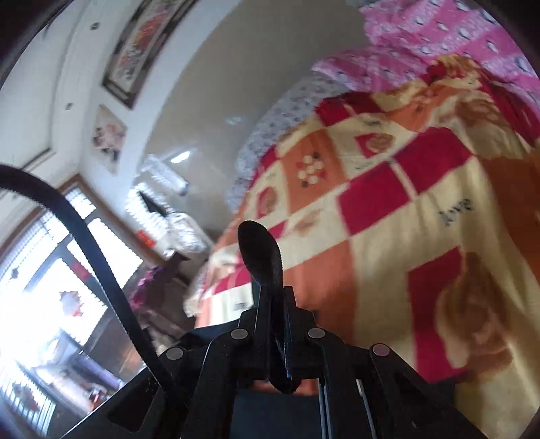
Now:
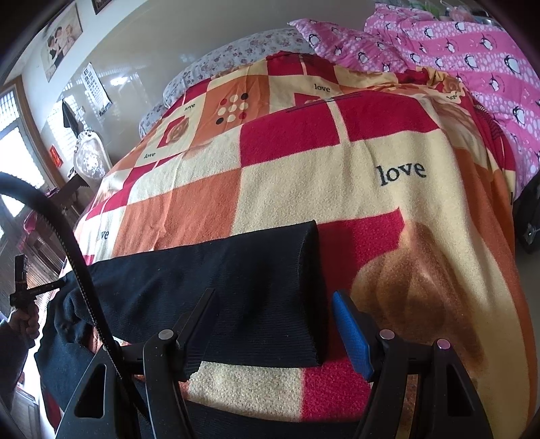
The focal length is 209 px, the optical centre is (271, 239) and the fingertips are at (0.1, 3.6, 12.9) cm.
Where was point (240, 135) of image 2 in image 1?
[340, 210]
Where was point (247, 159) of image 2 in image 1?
[353, 229]
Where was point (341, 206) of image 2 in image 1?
[424, 252]
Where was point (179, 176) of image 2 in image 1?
[303, 251]
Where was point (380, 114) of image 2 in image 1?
[430, 161]
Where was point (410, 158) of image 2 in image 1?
[459, 196]
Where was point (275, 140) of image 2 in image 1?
[367, 209]
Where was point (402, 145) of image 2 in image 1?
[451, 186]
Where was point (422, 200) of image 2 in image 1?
[471, 231]
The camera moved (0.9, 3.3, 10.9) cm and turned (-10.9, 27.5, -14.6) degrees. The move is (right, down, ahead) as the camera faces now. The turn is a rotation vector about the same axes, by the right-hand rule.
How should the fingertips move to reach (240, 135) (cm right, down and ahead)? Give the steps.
Same point in image 1: (340, 210)
Lens distortion: too large to triangulate
Depth ≈ 26.5 cm
Right of the camera ≈ -4.4 cm
Down from the camera ≈ -14.6 cm
From the fingertips = (right, down, depth) - fingertips = (-4.4, -14.6, 26.5) - (0.1, 3.6, 12.9) = (-4.5, -18.2, 13.6) cm
Between the fingers? no
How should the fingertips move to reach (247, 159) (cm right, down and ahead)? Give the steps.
Same point in image 1: (353, 229)
Lens distortion: too large to triangulate
Depth ≈ 24.9 cm
Right of the camera ≈ -3.0 cm
Down from the camera ≈ -10.2 cm
From the fingertips = (right, down, depth) - fingertips = (-3.0, -10.2, 24.9) - (0.1, 3.6, 12.9) = (-3.1, -13.8, 12.0) cm
Between the fingers? no
